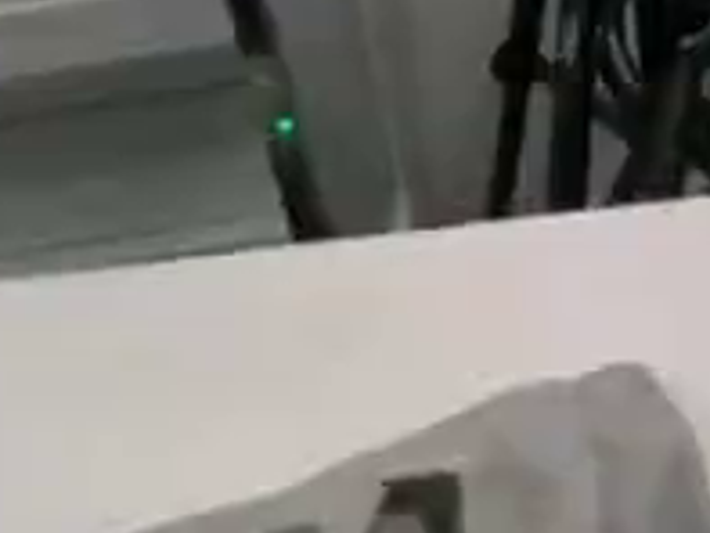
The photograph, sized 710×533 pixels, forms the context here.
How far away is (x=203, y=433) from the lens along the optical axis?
23.6 centimetres

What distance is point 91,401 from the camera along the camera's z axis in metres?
0.25

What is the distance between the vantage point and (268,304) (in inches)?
10.34

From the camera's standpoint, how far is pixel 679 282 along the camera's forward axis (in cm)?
23.9

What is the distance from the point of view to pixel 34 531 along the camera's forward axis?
0.23 metres

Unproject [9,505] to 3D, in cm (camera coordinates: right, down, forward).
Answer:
(-6.1, 4.3, 23.2)

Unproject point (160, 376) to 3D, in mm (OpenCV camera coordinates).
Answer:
(-37, 22, 252)

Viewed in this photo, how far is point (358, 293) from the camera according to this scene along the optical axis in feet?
0.85

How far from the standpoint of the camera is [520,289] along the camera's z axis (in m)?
0.25

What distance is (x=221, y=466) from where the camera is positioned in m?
0.23

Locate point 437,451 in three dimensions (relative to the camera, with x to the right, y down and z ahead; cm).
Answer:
(1.5, 3.3, 21.6)

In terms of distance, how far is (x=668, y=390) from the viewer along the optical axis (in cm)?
21.5
